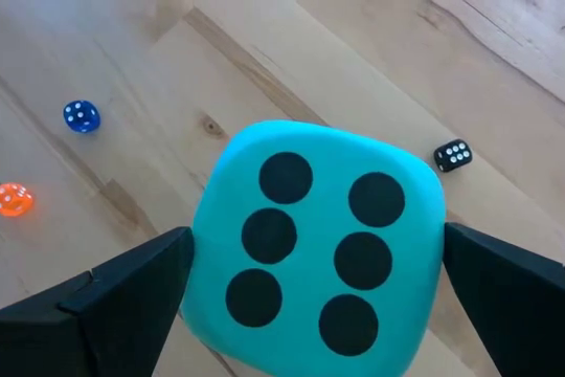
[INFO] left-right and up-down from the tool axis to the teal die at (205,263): left 38 millimeters, down 5 millimeters
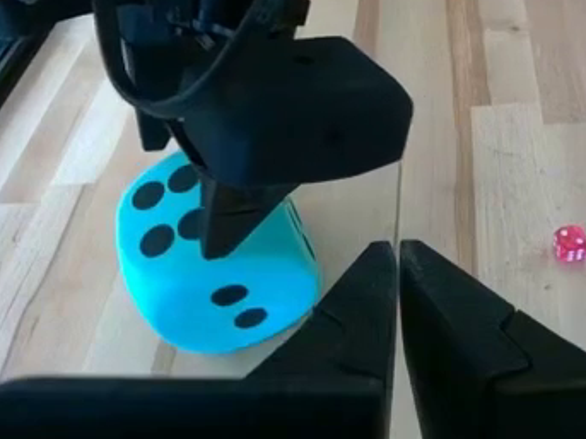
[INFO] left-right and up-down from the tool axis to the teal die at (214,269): left 69 millimeters, down 72 millimeters
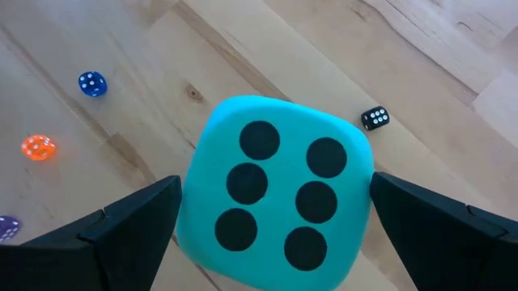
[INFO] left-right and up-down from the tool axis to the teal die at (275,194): left 3 millimeters, down 1 millimeter
